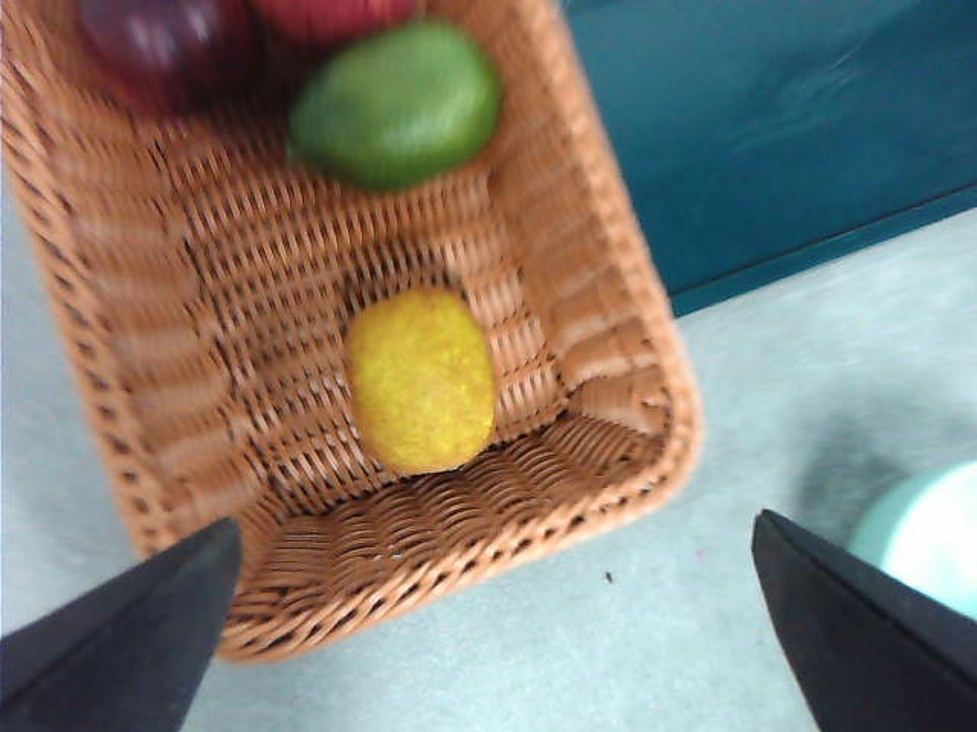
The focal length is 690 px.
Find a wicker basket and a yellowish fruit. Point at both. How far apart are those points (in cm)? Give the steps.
Wicker basket: at (611, 328), depth ≈ 26.8 cm
Yellowish fruit: at (420, 382), depth ≈ 24.7 cm
Offset in the image plane ≈ 7.4 cm
Depth offset = 26.8 - 24.7 = 2.1 cm
Total distance = √(offset in the image plane² + depth offset²) = √(7.4² + 2.1²) = 7.7 cm
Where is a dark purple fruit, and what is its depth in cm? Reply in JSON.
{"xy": [159, 38], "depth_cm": 23.7}
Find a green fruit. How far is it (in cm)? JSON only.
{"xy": [397, 102], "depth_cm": 25.1}
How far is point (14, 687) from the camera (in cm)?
7.4
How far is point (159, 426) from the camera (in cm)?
23.9
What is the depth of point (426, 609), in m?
0.296
